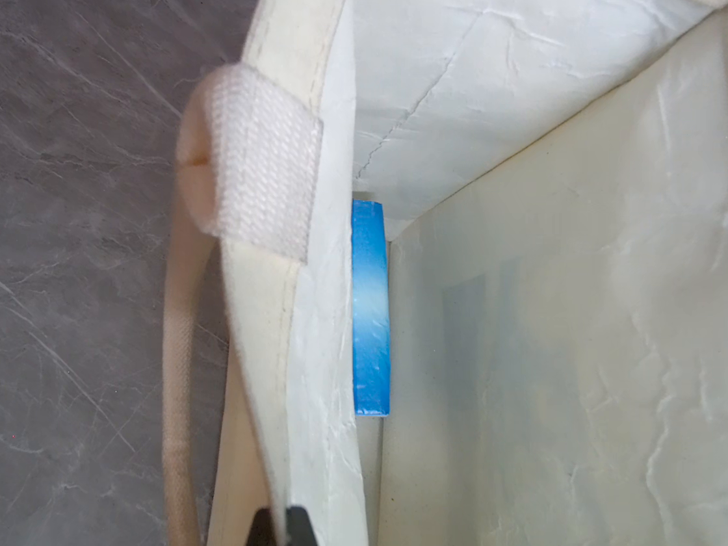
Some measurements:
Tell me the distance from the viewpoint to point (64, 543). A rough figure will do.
~0.27 m

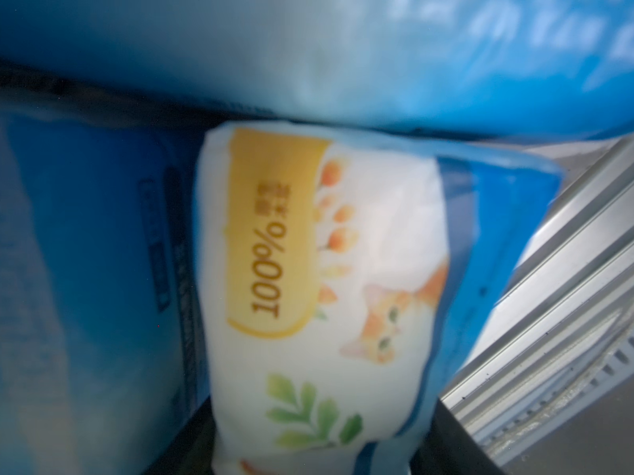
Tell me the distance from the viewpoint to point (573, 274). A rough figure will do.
~0.15 m

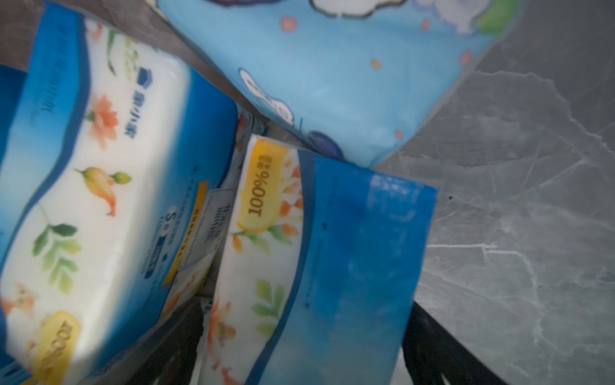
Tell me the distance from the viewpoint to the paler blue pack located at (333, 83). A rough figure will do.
~0.06 m

